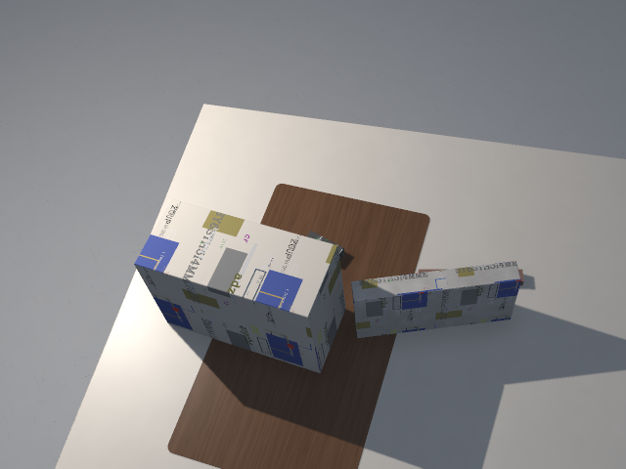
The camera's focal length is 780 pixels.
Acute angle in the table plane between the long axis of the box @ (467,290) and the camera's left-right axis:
5 deg
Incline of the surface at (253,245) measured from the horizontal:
0 deg
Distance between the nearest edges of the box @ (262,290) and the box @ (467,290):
1.9 centimetres
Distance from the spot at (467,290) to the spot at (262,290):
27.2 centimetres
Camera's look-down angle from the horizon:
58 deg
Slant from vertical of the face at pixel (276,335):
0 deg
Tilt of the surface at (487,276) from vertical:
90 deg
